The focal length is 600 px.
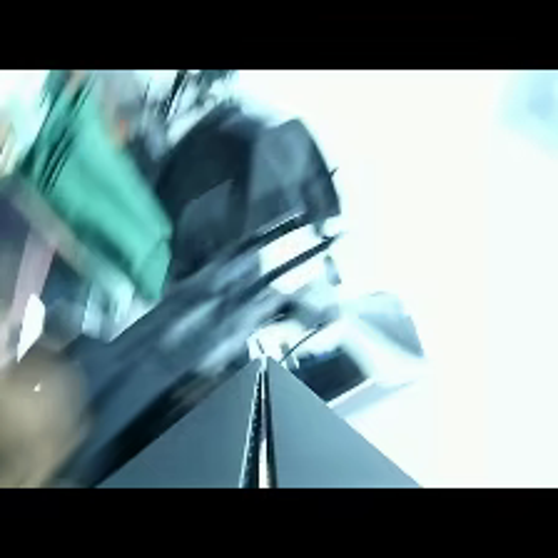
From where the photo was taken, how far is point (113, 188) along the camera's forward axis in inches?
33.23

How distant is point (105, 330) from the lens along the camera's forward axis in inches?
34.47

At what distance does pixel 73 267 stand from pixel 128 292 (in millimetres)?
103

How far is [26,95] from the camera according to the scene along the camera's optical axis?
0.759 m

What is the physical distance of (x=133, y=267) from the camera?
89.6cm

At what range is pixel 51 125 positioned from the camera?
0.764 meters

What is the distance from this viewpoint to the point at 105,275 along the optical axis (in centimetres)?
88.3

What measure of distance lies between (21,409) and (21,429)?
0.024 meters

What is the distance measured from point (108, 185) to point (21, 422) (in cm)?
36.4

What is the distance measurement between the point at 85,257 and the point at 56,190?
125 mm

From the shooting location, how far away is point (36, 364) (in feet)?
2.185

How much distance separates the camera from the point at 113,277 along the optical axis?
890 millimetres

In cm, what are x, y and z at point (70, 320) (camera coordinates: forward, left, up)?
(81.1, 25.7, -4.3)

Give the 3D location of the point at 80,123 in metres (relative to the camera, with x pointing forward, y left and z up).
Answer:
(0.782, 0.234, 0.217)

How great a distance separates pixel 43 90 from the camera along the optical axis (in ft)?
2.556

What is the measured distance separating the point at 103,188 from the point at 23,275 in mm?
168

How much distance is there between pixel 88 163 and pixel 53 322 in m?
0.215

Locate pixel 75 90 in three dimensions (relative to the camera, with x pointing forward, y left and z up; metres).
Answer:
(0.803, 0.248, 0.266)
